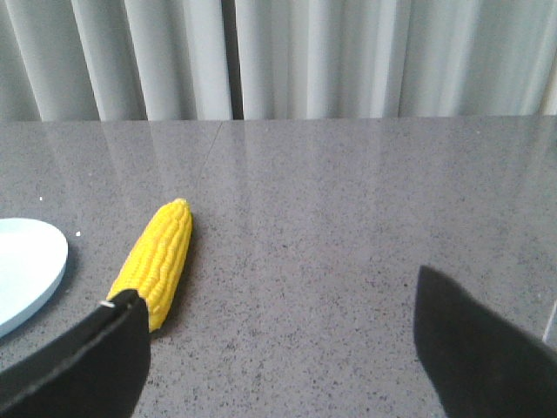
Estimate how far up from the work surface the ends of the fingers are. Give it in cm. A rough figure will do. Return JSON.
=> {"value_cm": 19}
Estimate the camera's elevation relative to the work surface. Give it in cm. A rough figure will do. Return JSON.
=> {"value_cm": 28}
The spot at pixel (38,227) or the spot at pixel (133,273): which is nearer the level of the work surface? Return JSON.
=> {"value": "spot at pixel (38,227)"}
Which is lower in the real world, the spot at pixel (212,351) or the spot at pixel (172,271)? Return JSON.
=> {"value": "spot at pixel (212,351)"}
